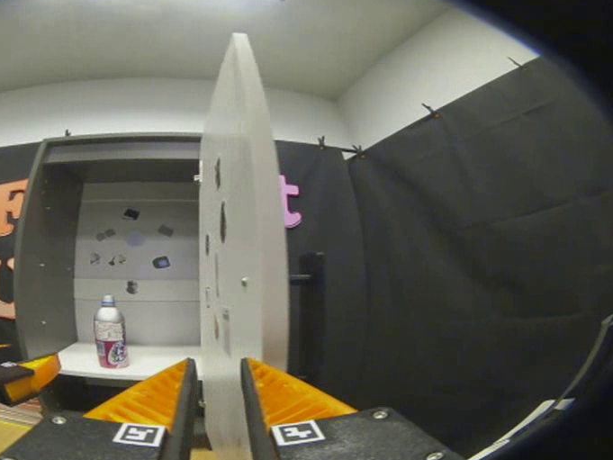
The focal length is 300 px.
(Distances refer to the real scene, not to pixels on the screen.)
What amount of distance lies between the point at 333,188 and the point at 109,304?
3.914 feet

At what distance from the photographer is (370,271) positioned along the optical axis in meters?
1.41

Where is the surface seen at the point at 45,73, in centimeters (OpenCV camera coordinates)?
(-182.5, -151.8, 119.9)

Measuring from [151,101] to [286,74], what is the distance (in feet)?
4.03

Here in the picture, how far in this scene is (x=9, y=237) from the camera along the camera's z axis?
2.135 feet

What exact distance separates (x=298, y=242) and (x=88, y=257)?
863mm

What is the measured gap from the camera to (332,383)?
1189mm

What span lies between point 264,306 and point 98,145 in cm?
65.7

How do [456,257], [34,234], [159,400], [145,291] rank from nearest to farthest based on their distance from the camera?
[159,400]
[34,234]
[145,291]
[456,257]

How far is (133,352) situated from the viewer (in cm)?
61.9

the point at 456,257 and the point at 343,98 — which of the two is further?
the point at 343,98

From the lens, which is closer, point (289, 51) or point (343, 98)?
point (289, 51)

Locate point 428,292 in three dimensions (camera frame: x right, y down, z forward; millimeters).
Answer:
(522, 266, 1087)

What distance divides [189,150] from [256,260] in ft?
1.80

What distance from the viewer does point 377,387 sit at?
1.16 m

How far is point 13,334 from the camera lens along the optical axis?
22.68 inches

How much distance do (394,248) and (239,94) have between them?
1.20m

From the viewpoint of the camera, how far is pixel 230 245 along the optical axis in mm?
225

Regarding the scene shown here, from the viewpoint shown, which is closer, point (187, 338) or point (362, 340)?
point (187, 338)

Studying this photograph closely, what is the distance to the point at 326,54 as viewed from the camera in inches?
78.72

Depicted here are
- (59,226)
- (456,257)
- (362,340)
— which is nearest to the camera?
(59,226)

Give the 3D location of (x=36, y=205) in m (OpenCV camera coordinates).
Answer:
(-0.560, -0.076, 0.406)

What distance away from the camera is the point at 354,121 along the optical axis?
8.147 feet
